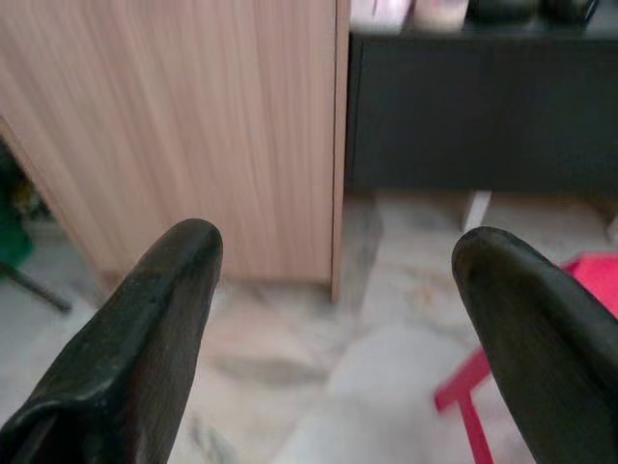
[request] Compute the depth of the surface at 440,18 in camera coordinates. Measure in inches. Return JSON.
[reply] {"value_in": 27.1}
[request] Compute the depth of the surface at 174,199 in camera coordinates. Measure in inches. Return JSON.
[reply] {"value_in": 29.3}
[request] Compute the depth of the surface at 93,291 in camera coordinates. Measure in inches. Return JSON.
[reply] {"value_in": 38.7}
